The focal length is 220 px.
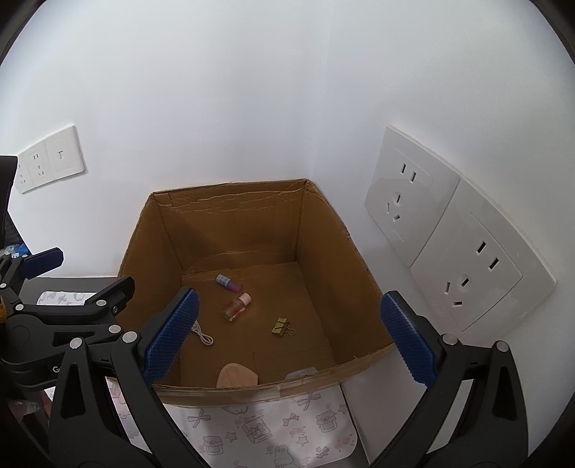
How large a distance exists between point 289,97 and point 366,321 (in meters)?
0.305

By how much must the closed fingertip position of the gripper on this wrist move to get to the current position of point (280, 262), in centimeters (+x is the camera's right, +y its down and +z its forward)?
(-1.9, 4.0, 35.0)

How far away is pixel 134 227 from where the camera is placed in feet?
1.134

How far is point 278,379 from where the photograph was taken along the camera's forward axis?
0.964 feet

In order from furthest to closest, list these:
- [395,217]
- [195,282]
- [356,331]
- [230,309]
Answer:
[195,282], [230,309], [356,331], [395,217]

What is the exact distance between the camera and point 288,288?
0.433m

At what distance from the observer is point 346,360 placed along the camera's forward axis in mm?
277

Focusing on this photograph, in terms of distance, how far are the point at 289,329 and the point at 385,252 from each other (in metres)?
0.251

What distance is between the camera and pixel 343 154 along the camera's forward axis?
249 millimetres

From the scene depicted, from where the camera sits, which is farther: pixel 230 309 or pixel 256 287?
pixel 256 287

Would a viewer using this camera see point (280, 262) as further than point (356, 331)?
Yes

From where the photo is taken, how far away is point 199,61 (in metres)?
0.208

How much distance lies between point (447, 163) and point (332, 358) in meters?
0.339

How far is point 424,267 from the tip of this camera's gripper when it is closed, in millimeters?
96

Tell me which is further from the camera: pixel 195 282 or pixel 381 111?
pixel 195 282

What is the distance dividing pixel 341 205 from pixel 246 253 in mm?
242

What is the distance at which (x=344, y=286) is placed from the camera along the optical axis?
10.82 inches

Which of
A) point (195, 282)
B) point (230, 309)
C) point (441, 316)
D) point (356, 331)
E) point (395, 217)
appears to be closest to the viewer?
point (441, 316)

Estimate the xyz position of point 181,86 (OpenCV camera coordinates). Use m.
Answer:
(-0.143, -0.187, 0.225)

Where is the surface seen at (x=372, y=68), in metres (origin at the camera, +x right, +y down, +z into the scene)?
(0.079, -0.150, 0.159)

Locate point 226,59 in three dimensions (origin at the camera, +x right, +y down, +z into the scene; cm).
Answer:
(-8.0, -21.7, 21.7)

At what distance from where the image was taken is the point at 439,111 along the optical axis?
0.107 meters

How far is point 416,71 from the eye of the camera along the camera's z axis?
0.113 meters

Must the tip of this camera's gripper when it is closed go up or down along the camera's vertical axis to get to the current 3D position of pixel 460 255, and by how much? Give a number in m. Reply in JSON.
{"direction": "up", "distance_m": 0.020}

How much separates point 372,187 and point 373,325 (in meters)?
0.143

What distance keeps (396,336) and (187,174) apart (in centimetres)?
33.5

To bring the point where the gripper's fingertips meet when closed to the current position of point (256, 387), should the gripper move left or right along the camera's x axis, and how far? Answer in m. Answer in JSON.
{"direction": "left", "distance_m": 0.025}
